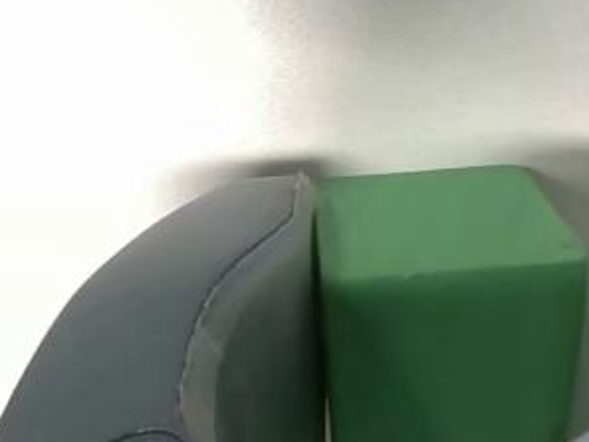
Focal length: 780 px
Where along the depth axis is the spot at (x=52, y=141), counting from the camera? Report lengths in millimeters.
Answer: approx. 146 mm
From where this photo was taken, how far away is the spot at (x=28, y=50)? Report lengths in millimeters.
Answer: approx. 139 mm
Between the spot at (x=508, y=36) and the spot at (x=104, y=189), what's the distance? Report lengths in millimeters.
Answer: approx. 80 mm
